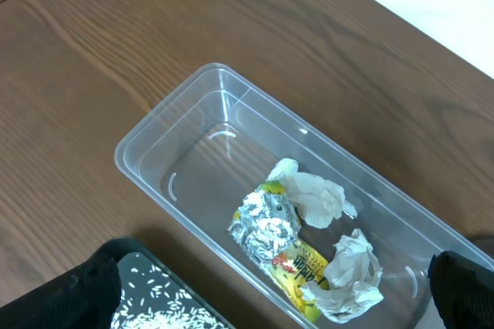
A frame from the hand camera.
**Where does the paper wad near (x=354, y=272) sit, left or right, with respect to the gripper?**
right

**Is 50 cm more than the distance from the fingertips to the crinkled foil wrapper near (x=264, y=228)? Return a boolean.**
true

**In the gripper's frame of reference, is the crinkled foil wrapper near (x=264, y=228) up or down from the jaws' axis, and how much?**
down 13.0 cm

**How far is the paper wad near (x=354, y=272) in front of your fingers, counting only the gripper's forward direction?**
16.5 cm

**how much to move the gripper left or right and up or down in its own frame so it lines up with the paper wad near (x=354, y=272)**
right 7.8 cm and down 16.9 cm

